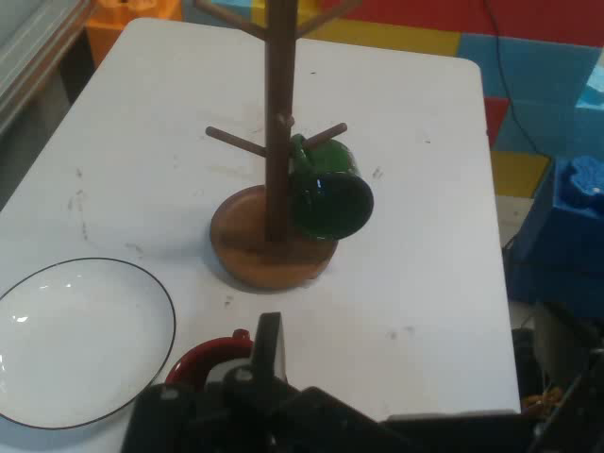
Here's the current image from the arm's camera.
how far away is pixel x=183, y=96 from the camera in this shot 0.836 meters
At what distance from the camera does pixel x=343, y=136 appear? 0.804 meters
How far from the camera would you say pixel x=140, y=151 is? 0.755 meters
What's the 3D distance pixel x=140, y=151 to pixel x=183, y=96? 0.128 meters
